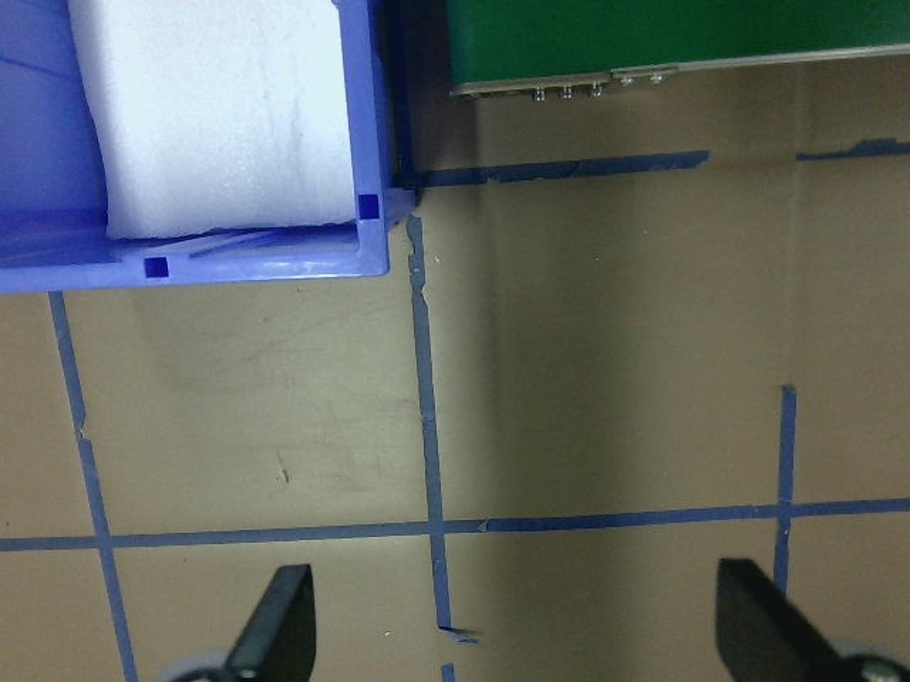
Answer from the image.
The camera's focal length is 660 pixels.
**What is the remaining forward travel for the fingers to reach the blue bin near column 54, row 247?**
20.1 cm.

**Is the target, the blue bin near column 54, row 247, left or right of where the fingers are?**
Left.

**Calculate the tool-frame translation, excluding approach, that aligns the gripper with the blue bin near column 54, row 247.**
23.0 cm to the left; 8.6 cm up.

